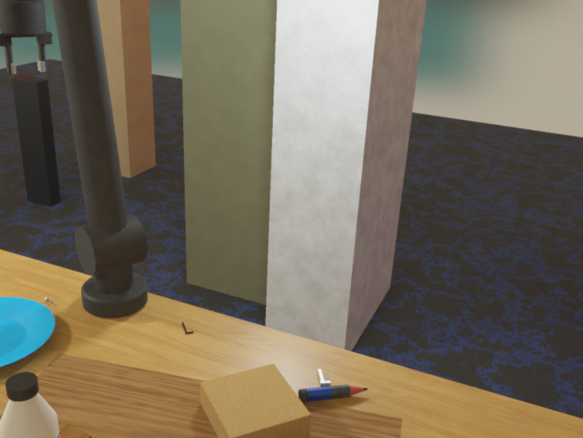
Query: The box @ column 254, row 410 — depth? No need to be exact. Reply in plain English.
Result: Roughly 817 mm.
Query: The bottle @ column 28, row 419 — depth? No need to be exact. Reply in plain English.
Result: Roughly 632 mm.
Query: The marker @ column 329, row 392 — depth? No need to be exact. Reply in plain English.
Result: Roughly 888 mm.
Query: The spot at column 58, row 361 — depth? No need to be exact. Reply in plain English.
Result: Roughly 945 mm.
